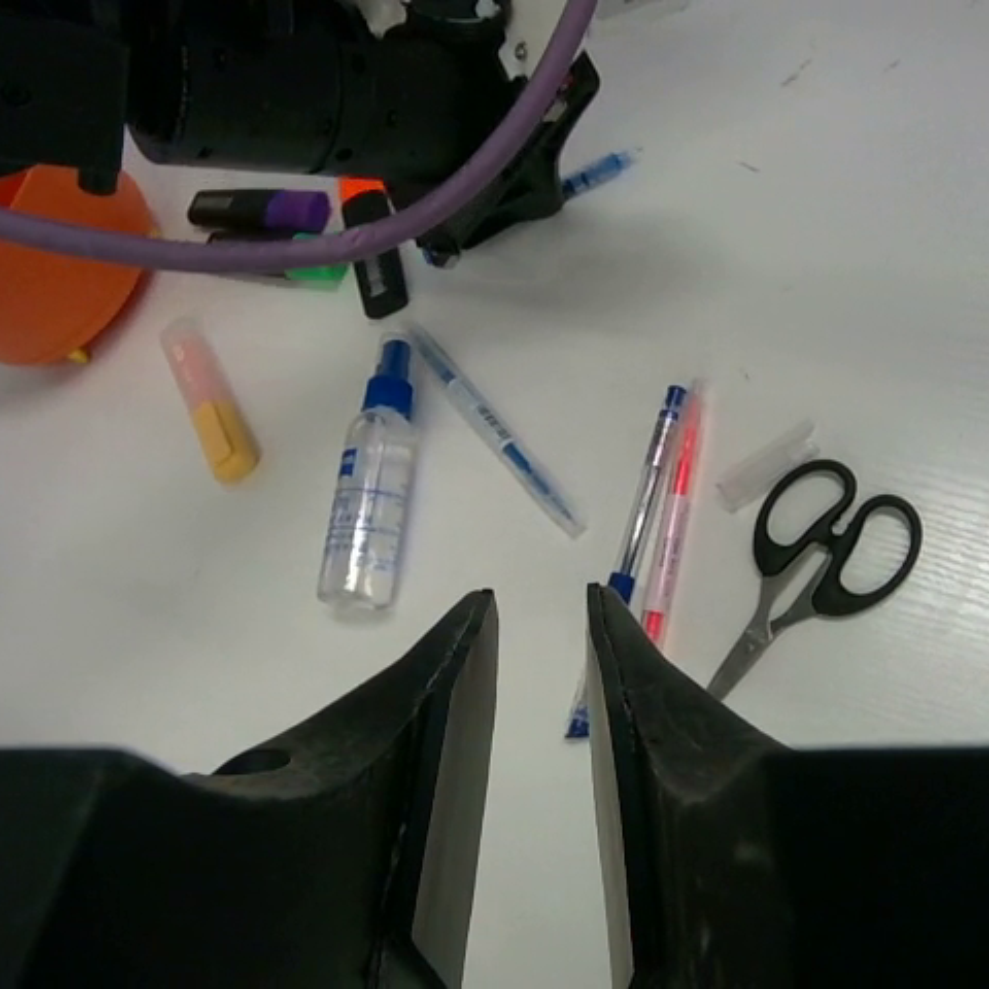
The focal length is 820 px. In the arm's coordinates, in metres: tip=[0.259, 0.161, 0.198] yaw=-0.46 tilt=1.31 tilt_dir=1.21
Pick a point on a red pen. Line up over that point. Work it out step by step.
Red pen: pixel (676, 516)
Going straight down, the gripper lands at: (724, 731)
Gap right in the picture ≈ -0.011 m
Gap up in the picture ≈ 0.083 m
Picture right, in the arm's axes = (cos(yaw), sin(yaw)) = (cos(-0.46), sin(-0.46)) = (0.896, -0.444)
Picture up, in the arm's axes = (-sin(yaw), cos(yaw)) = (0.444, 0.896)
Move = gap right × picture right + gap up × picture up = -0.011 × (0.896, -0.444) + 0.083 × (0.444, 0.896) = (0.027, 0.079) m
New position = tip + move = (0.259, 0.161) + (0.027, 0.079) = (0.286, 0.240) m
Length of the move = √(0.027² + 0.079²) = 0.083 m
Lined up to begin with (within 0.02 m)? 0.083 ≥ 0.02, so no
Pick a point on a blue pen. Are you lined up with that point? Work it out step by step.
Blue pen: pixel (648, 485)
Going straight down, the gripper lands at: (724, 731)
Gap right in the picture ≈ -0.022 m
Gap up in the picture ≈ 0.099 m
Picture right, in the arm's axes = (cos(yaw), sin(yaw)) = (cos(-0.46), sin(-0.46)) = (0.896, -0.444)
Picture up, in the arm's axes = (-sin(yaw), cos(yaw)) = (0.444, 0.896)
Move = gap right × picture right + gap up × picture up = -0.022 × (0.896, -0.444) + 0.099 × (0.444, 0.896) = (0.024, 0.098) m
New position = tip + move = (0.259, 0.161) + (0.024, 0.098) = (0.283, 0.259) m
Length of the move = √(0.024² + 0.098²) = 0.101 m
Lined up (within 0.02 m)? 0.101 ≥ 0.02, so no
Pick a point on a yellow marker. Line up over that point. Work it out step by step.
Yellow marker: pixel (211, 404)
Going straight down, the gripper lands at: (724, 731)
Gap right in the picture ≈ -0.251 m
Gap up in the picture ≈ 0.177 m
Picture right, in the arm's axes = (cos(yaw), sin(yaw)) = (cos(-0.46), sin(-0.46)) = (0.896, -0.444)
Picture up, in the arm's axes = (-sin(yaw), cos(yaw)) = (0.444, 0.896)
Move = gap right × picture right + gap up × picture up = -0.251 × (0.896, -0.444) + 0.177 × (0.444, 0.896) = (-0.146, 0.270) m
New position = tip + move = (0.259, 0.161) + (-0.146, 0.270) = (0.113, 0.431) m
Length of the move = √((-0.146)² + 0.270²) = 0.307 m
Lined up to begin with (within 0.02 m)? 0.307 ≥ 0.02, so no
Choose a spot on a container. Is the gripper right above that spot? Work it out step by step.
Container: pixel (5, 273)
Going straight down, the gripper lands at: (724, 731)
Gap right in the picture ≈ -0.341 m
Gap up in the picture ≈ 0.241 m
Picture right, in the arm's axes = (cos(yaw), sin(yaw)) = (cos(-0.46), sin(-0.46)) = (0.896, -0.444)
Picture up, in the arm's axes = (-sin(yaw), cos(yaw)) = (0.444, 0.896)
Move = gap right × picture right + gap up × picture up = -0.341 × (0.896, -0.444) + 0.241 × (0.444, 0.896) = (-0.199, 0.367) m
New position = tip + move = (0.259, 0.161) + (-0.199, 0.367) = (0.060, 0.528) m
Length of the move = √((-0.199)² + 0.367²) = 0.417 m
Lined up (within 0.02 m)? 0.417 ≥ 0.02, so no
